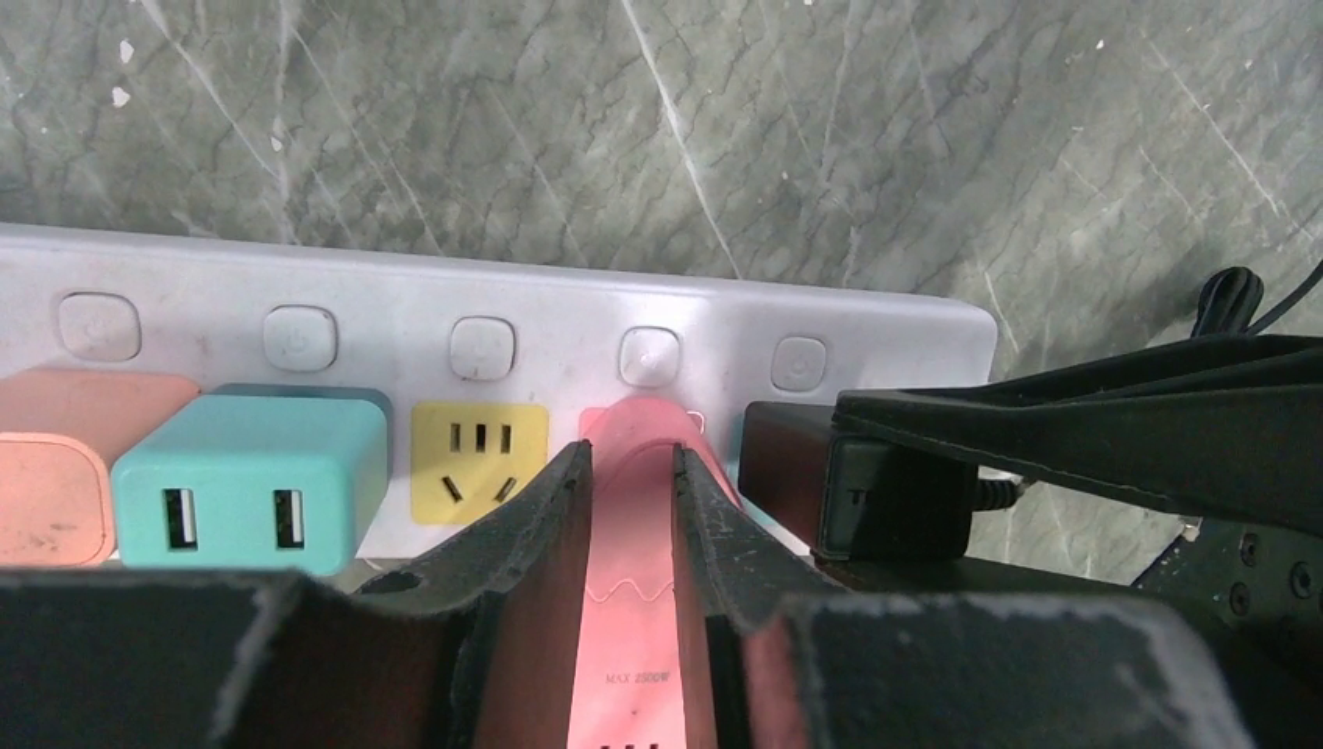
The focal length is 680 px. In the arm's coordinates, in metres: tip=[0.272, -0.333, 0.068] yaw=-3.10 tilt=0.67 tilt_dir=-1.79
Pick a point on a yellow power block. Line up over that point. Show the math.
Yellow power block: pixel (479, 440)
Going straight down, the gripper lands at: (632, 457)
Error right in the picture ≈ -0.034 m
Error up in the picture ≈ -0.005 m (as if seen from straight overhead; perspective puts the point's pixel above the landing spot)
Picture right, in the arm's axes = (cos(yaw), sin(yaw)) = (cos(-3.10), sin(-3.10)) = (-0.999, -0.042)
Picture up, in the arm's axes = (-sin(yaw), cos(yaw)) = (0.042, -0.999)
Move = error right * picture right + error up * picture up = -0.034 * (-0.999, -0.042) + (-0.005) * (0.042, -0.999) = (0.034, 0.006) m
Target = tip + move = (0.272, -0.333) + (0.034, 0.006) = (0.306, -0.327) m
Length of the move = sqrt(0.034^2 + 0.006^2) = 0.035 m
Already lined up (within 0.02 m)? 0.035 >= 0.02, so no
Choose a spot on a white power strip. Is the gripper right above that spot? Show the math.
White power strip: pixel (208, 311)
Going straight down, the gripper lands at: (632, 457)
Error right in the picture ≈ -0.093 m
Error up in the picture ≈ 0.031 m
Picture right, in the arm's axes = (cos(yaw), sin(yaw)) = (cos(-3.10), sin(-3.10)) = (-0.999, -0.042)
Picture up, in the arm's axes = (-sin(yaw), cos(yaw)) = (0.042, -0.999)
Move = error right * picture right + error up * picture up = -0.093 * (-0.999, -0.042) + 0.031 * (0.042, -0.999) = (0.094, -0.027) m
Target = tip + move = (0.272, -0.333) + (0.094, -0.027) = (0.366, -0.360) m
Length of the move = sqrt(0.094^2 + (-0.027)^2) = 0.098 m
Lined up (within 0.02 m)? 0.098 >= 0.02, so no
